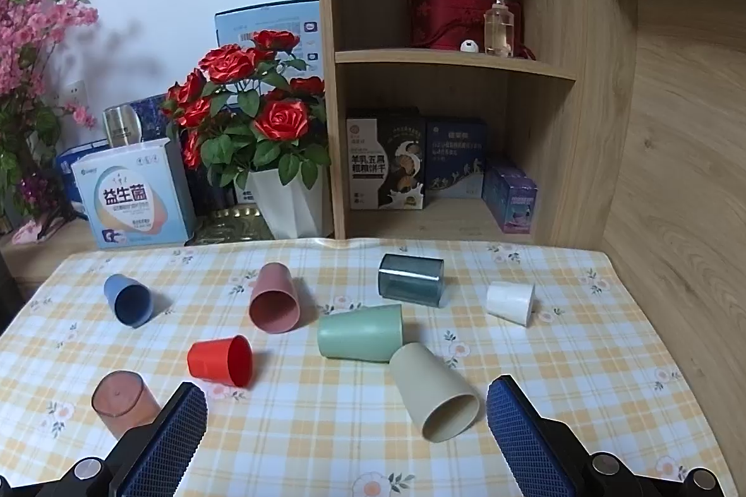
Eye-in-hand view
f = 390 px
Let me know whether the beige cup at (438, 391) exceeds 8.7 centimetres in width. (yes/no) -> No.
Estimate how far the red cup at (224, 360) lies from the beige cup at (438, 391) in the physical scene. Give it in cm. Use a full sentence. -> The segment joining the beige cup at (438, 391) and the red cup at (224, 360) has a length of 23.5 centimetres.
